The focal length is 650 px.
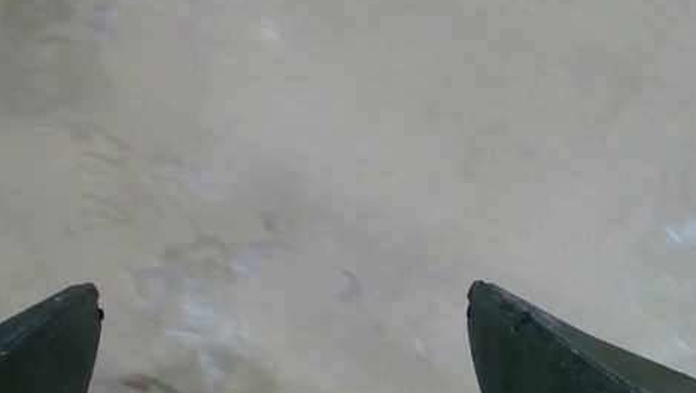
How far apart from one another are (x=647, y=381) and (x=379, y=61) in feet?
1.203

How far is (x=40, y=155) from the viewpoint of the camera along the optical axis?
0.487m

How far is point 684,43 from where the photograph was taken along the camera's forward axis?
15.59 inches

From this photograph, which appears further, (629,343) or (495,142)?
(495,142)

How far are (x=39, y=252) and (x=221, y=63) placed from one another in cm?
19.9

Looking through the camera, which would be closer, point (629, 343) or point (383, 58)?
point (629, 343)

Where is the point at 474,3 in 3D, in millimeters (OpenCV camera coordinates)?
(80, -124, 430)

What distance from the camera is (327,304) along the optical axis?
412 millimetres

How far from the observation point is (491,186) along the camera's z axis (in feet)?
1.326

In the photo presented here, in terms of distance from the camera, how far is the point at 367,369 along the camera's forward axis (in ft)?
1.306

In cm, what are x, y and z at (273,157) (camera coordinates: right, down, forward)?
(-5.2, -2.7, 44.1)

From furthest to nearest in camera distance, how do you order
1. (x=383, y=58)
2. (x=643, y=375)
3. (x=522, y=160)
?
(x=383, y=58), (x=522, y=160), (x=643, y=375)

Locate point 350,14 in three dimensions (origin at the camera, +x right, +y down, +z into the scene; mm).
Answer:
(1, -125, 449)

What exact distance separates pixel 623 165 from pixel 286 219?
20.6cm

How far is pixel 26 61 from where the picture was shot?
20.03 inches

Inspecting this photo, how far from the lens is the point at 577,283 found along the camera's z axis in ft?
1.253

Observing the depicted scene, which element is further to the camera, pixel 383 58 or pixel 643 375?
pixel 383 58

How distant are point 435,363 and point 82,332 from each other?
291 mm

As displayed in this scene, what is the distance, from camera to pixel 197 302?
43.2cm

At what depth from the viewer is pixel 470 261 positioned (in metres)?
0.398

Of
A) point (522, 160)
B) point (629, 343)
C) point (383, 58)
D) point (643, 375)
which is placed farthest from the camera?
point (383, 58)

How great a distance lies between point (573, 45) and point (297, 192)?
19.3 cm

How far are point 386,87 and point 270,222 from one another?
0.118m
